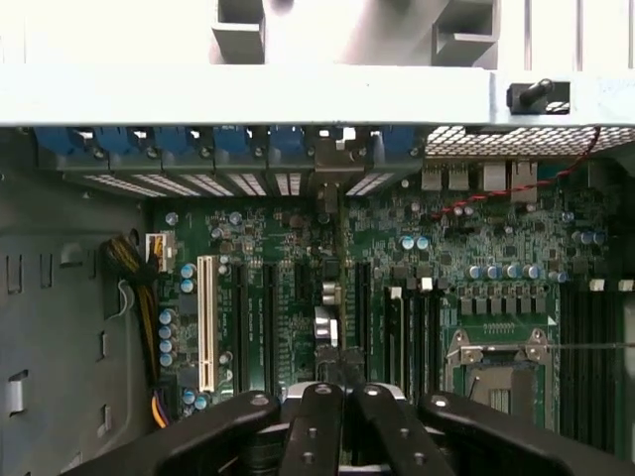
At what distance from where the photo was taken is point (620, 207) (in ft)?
0.895

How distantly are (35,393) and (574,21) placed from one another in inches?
15.92

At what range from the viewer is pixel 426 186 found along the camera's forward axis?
249mm

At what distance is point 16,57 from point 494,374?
1.301 ft

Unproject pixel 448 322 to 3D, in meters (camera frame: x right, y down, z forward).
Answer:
(0.091, 0.055, 0.267)

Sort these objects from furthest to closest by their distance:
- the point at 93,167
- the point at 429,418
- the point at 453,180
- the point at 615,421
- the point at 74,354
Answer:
the point at 615,421
the point at 453,180
the point at 74,354
the point at 93,167
the point at 429,418

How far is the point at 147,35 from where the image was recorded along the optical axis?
0.895ft

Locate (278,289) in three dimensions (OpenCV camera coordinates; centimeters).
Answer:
(-2.5, 3.1, 26.0)

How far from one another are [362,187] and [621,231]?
0.649ft

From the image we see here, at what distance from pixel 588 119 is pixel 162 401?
248 mm

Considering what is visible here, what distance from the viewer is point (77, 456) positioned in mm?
175

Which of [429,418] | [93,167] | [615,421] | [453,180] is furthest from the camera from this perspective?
[615,421]

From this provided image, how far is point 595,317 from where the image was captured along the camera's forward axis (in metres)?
0.269

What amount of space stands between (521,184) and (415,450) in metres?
0.208

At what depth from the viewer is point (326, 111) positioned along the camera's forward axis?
0.112m

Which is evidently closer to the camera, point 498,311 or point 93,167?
point 93,167

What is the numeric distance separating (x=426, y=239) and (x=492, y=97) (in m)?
0.150

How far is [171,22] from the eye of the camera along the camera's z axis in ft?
0.899

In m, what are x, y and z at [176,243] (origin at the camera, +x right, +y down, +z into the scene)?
(-0.092, 0.000, 0.256)

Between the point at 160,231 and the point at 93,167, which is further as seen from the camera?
the point at 160,231

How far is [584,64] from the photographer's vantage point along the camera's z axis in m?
0.292

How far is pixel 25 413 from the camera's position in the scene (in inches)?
5.59
